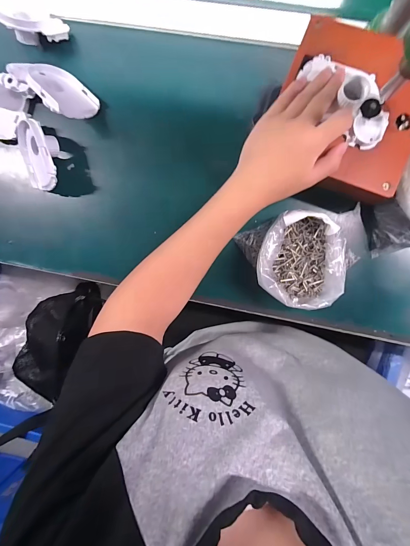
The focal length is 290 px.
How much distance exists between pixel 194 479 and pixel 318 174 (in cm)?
29.6

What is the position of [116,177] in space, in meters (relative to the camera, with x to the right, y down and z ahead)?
(-0.124, -0.133, 0.400)

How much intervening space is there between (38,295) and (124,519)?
0.554m

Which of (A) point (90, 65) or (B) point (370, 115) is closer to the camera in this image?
(B) point (370, 115)

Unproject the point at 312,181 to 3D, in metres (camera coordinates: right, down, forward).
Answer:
(0.111, -0.095, 0.298)

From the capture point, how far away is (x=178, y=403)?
0.845 feet

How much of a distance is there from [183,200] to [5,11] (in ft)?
1.121

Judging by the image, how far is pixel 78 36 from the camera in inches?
15.24

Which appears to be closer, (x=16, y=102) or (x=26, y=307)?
(x=16, y=102)

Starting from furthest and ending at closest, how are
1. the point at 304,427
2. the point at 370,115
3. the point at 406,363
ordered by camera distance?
the point at 406,363 > the point at 370,115 > the point at 304,427

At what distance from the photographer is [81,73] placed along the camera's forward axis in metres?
0.390

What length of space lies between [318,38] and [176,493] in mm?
437

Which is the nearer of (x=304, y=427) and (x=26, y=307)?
(x=304, y=427)

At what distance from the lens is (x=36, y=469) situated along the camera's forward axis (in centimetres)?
20.8

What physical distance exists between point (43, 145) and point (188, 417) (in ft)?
1.166

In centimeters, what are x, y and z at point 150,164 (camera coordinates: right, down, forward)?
(-7.5, -14.9, 39.1)

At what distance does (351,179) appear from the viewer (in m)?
0.307

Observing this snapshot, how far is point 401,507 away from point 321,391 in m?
0.100

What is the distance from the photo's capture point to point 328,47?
0.300 m

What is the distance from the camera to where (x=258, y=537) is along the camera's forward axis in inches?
7.65

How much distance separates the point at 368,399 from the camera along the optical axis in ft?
0.819

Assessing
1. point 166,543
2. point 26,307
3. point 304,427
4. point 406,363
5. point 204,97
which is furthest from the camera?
point 26,307

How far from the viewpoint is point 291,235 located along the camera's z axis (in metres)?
0.344
